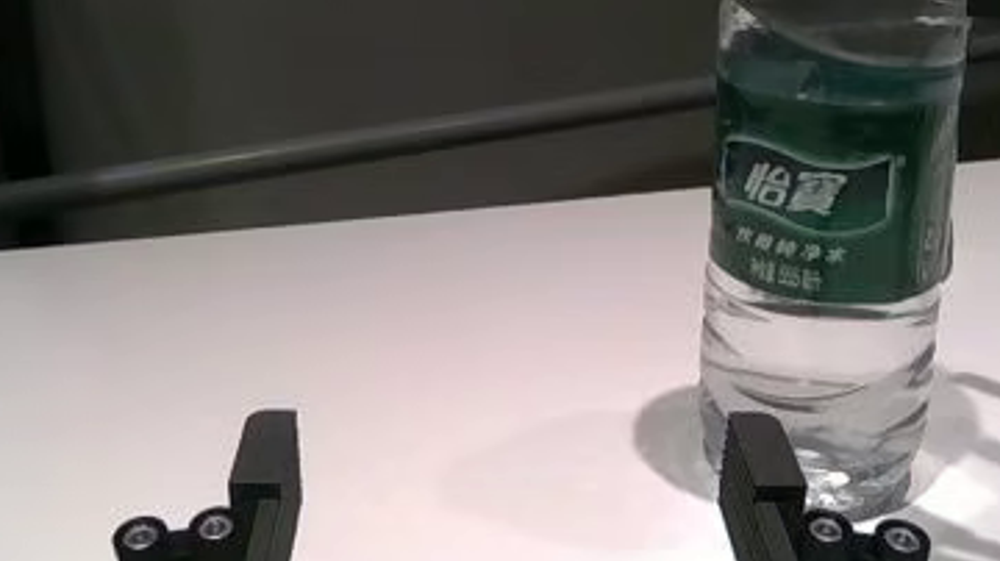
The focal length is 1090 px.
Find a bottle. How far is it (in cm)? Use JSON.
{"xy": [843, 26], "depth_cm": 24.3}
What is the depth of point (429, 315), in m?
0.413
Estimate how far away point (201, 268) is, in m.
0.457
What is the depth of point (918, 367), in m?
0.265
